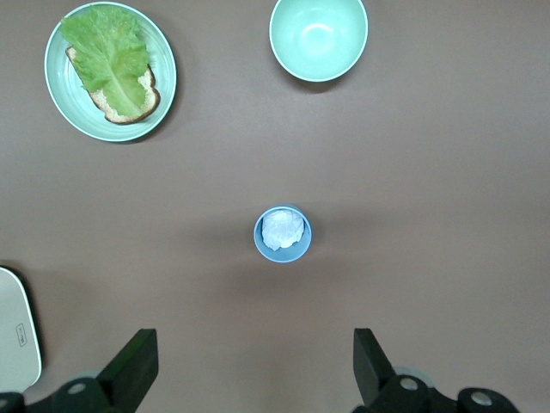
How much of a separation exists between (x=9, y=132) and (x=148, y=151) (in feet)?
0.756

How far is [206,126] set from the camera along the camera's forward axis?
1.746ft

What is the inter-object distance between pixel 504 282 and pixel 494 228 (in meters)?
0.099

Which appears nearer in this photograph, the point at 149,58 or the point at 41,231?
the point at 149,58

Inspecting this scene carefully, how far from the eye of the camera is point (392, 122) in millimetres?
525

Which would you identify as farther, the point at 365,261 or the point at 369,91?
the point at 365,261

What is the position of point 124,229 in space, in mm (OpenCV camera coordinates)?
(-262, 32, 565)

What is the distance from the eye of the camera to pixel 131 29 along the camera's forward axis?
482 mm

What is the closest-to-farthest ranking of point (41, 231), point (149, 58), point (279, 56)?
point (279, 56), point (149, 58), point (41, 231)

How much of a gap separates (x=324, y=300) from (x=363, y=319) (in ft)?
0.253

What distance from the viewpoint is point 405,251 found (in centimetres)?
56.1

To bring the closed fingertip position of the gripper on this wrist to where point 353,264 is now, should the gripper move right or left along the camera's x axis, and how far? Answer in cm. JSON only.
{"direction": "right", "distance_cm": 14.0}

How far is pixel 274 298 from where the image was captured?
0.581 m

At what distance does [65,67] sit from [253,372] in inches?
23.56

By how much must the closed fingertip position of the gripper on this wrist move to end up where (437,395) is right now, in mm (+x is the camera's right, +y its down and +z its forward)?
(61, -3, -59)

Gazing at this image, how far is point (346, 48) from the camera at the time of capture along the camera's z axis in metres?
0.485

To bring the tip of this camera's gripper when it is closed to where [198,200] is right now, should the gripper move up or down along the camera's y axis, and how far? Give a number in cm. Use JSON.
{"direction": "up", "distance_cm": 7.9}

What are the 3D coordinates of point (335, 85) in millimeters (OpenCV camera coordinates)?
(90, -194, 517)

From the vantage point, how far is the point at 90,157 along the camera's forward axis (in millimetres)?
545

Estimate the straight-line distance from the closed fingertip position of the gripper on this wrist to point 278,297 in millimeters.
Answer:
426

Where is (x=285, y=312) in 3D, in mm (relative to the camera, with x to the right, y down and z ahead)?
(14, 180, 585)

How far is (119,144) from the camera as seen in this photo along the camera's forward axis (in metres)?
0.541

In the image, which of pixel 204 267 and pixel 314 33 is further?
pixel 204 267

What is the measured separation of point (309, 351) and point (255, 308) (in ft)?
0.416

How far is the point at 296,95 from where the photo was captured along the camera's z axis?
0.521 m

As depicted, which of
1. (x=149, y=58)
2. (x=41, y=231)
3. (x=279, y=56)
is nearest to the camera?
(x=279, y=56)

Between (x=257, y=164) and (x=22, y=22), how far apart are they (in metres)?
0.420
